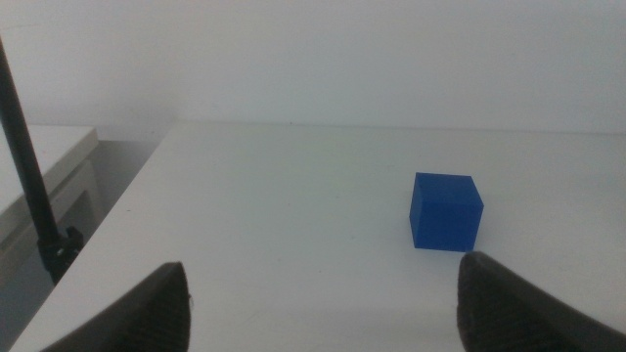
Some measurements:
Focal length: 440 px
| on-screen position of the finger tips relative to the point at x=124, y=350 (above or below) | Above. |
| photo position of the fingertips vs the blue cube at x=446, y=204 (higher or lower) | Lower. |
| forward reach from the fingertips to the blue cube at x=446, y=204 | 0.230 m. |
